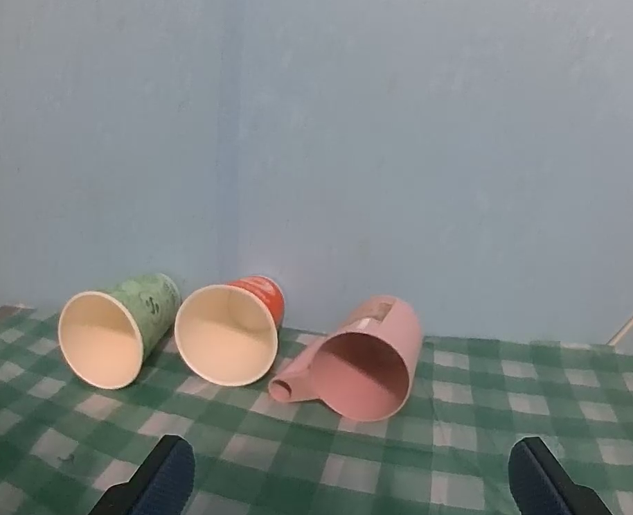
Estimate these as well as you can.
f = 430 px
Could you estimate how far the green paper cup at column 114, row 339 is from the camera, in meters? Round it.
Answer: 0.38 m
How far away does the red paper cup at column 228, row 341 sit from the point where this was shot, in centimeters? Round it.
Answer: 39 cm
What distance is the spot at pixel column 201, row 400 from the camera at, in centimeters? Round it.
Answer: 32 cm
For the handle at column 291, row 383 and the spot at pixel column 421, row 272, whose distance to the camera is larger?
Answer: the spot at pixel column 421, row 272
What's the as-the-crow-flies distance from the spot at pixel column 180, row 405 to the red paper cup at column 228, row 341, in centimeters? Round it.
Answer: 9 cm
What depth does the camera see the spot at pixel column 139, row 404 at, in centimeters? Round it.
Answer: 31 cm
